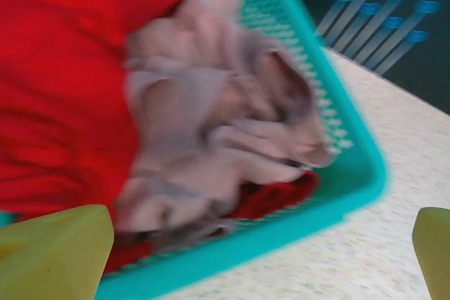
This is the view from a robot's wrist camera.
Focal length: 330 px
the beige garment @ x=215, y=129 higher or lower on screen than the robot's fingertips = higher
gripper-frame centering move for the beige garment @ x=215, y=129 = 3 centimeters left; 5 centimeters down
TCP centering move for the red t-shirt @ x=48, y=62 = 12 centimeters left and 1 centimeter up
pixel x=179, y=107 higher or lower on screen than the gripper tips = higher
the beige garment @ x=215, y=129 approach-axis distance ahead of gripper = 14 centimeters
